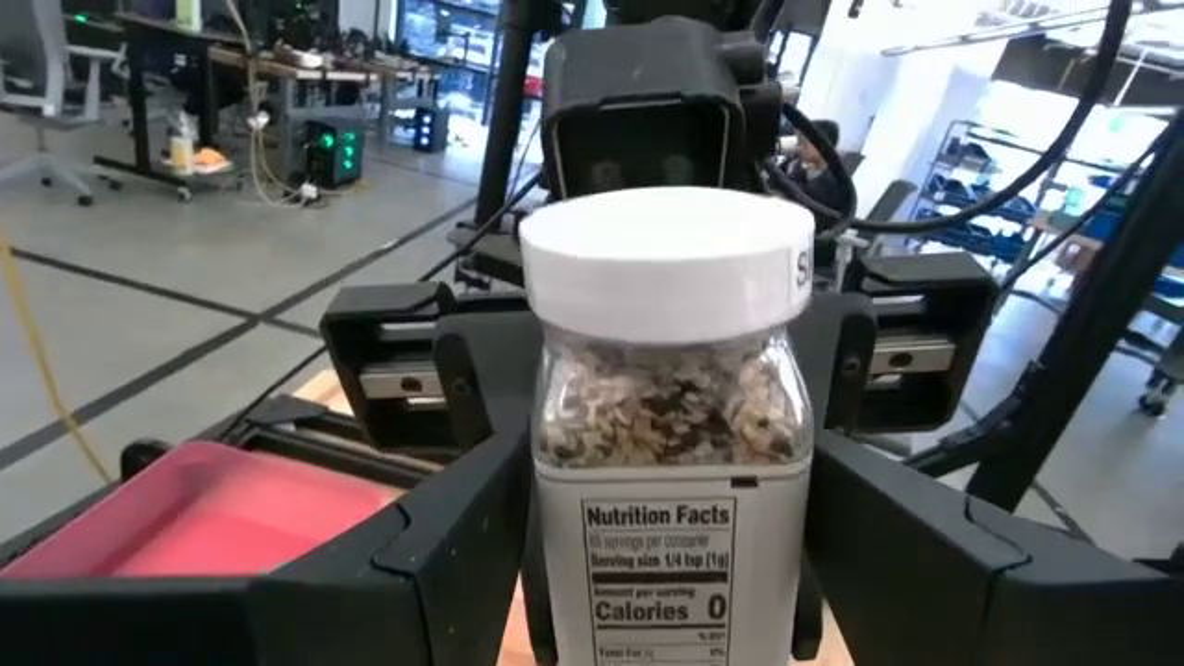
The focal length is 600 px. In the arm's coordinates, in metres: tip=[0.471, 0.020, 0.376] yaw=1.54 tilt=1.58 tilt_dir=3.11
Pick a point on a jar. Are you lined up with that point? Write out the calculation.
Jar: pixel (672, 428)
Spot straight below the gripper: (652, 443)
Gap right in the picture ≈ -0.003 m
Gap up in the picture ≈ -0.022 m, after correcting for the viewing angle (in raw pixels, the point is above the landing spot)
Picture right, in the arm's axes = (cos(yaw), sin(yaw)) = (cos(1.54), sin(1.54)) = (0.031, 1.000)
Picture up, in the arm's axes = (-sin(yaw), cos(yaw)) = (-1.000, 0.031)
Move = gap right · picture right + gap up · picture up = -0.003 · (0.031, 1.000) + (-0.022) · (-1.000, 0.031) = (0.022, -0.004) m
Target = tip + move = (0.471, 0.020) + (0.022, -0.004) = (0.493, 0.016) m
Distance to move = √(0.022² + (-0.004)²) = 0.022 m
Lined up (within 0.02 m)? 0.022 ≥ 0.02, so no
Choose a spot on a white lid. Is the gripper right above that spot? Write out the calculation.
White lid: pixel (663, 265)
Spot straight below the gripper: (652, 443)
Gap right in the picture ≈ -0.010 m
Gap up in the picture ≈ -0.024 m, after correcting for the viewing angle (in raw pixels, the point is above the landing spot)
Picture right, in the arm's axes = (cos(yaw), sin(yaw)) = (cos(1.54), sin(1.54)) = (0.031, 1.000)
Picture up, in the arm's axes = (-sin(yaw), cos(yaw)) = (-1.000, 0.031)
Move = gap right · picture right + gap up · picture up = -0.010 · (0.031, 1.000) + (-0.024) · (-1.000, 0.031) = (0.024, -0.011) m
Target = tip + move = (0.471, 0.020) + (0.024, -0.011) = (0.495, 0.009) m
Distance to move = √(0.024² + (-0.011)²) = 0.026 m
Lined up (within 0.02 m)? 0.026 ≥ 0.02, so no
